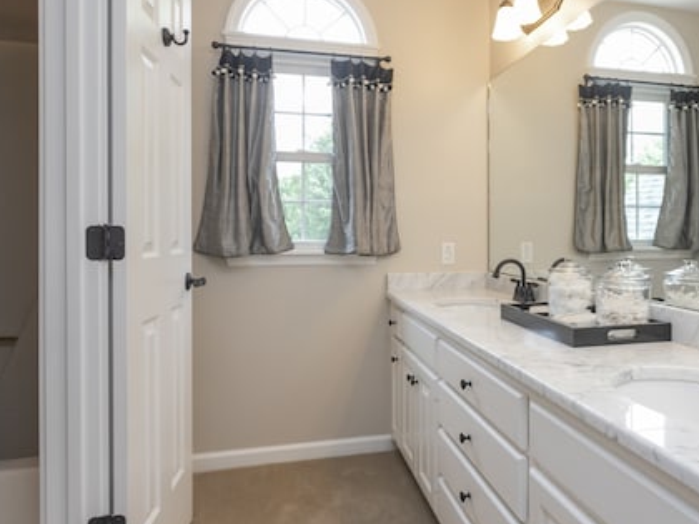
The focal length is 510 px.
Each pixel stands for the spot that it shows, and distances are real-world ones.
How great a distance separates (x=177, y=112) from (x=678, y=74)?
177 cm

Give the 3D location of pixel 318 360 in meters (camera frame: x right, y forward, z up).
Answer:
(-0.15, 2.79, -0.52)

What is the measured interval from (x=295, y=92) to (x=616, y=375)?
215 centimetres

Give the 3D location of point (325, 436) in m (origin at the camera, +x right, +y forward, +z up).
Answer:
(-0.11, 2.82, -0.93)

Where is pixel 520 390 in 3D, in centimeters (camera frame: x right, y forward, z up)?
(43, 125, -32)

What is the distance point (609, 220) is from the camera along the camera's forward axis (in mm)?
1824

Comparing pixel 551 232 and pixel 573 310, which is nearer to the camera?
pixel 573 310

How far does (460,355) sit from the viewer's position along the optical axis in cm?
168

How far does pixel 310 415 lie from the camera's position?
281cm

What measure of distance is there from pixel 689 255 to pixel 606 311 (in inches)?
12.4

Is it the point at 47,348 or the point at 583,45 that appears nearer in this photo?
the point at 47,348

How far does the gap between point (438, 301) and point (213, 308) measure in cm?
114

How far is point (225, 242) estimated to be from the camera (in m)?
2.57

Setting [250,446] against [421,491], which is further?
[250,446]

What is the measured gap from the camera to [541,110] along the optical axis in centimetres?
224

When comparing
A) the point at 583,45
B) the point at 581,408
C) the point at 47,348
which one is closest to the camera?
the point at 581,408

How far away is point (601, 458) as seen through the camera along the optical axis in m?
0.91

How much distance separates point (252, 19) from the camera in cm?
266

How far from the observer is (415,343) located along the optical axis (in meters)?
2.26

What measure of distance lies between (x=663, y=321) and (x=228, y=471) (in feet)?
7.09

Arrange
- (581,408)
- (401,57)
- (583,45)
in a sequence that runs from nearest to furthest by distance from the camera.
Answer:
1. (581,408)
2. (583,45)
3. (401,57)

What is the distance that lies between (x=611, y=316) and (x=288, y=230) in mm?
1691

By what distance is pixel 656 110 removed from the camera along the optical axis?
156cm
